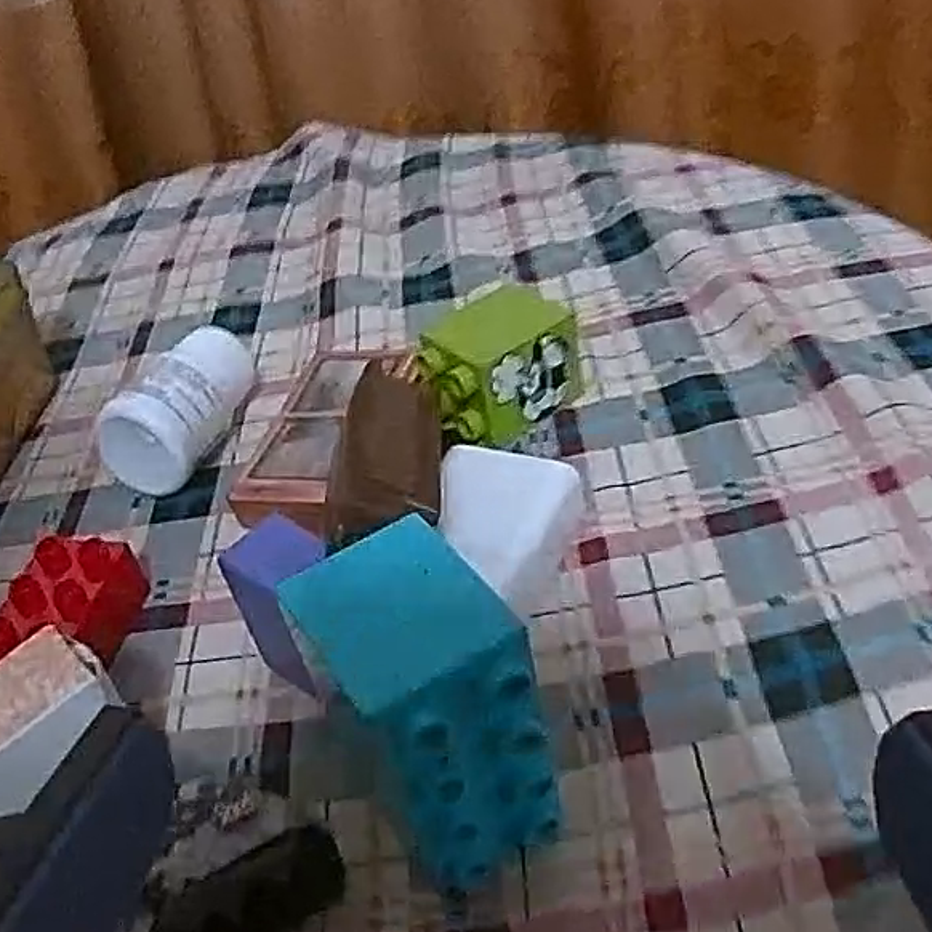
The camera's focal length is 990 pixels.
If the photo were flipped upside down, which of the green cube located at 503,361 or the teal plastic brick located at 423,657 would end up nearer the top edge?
The teal plastic brick
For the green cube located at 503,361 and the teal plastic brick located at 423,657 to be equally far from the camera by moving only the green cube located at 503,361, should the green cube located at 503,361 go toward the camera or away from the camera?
Toward the camera
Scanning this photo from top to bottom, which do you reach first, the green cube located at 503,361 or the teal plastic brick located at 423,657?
The green cube
